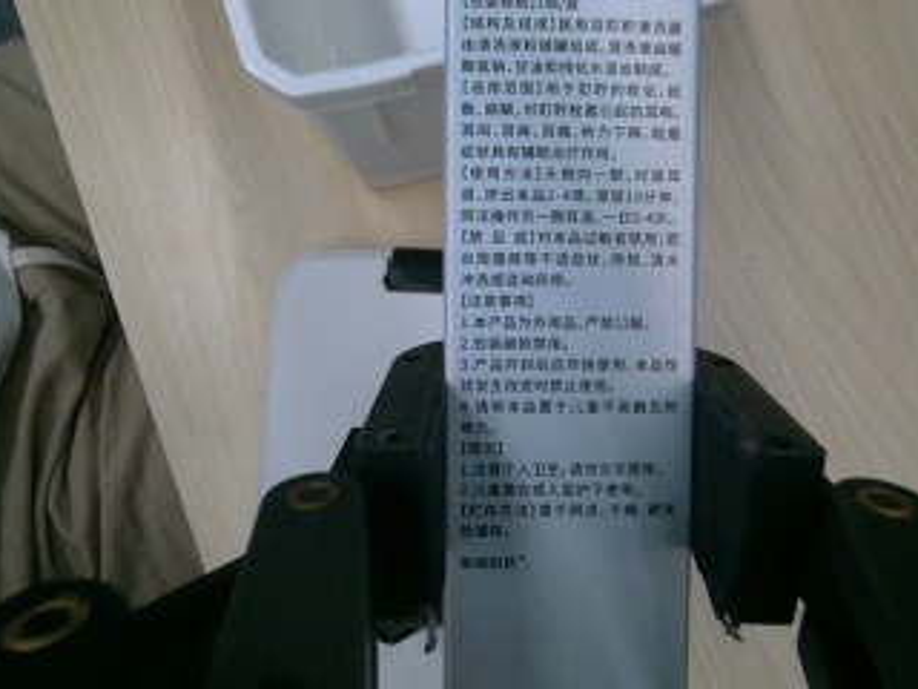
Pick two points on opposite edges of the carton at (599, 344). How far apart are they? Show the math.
Physical size ≈ 3.5 cm
Endpoints: (446, 344), (692, 344)
Size in the image = 692 - 446 = 246 px
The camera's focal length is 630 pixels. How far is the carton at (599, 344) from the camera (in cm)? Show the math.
Distance = focal length * physical size / size in the image = 630 * 3.5 / 246 = 9.0 cm
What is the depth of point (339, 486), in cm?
7.0
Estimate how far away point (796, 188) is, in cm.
33.9
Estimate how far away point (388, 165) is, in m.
0.288
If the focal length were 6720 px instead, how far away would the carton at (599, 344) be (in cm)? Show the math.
Distance = focal length * physical size / size in the image = 6720 * 3.5 / 246 = 95.6 cm
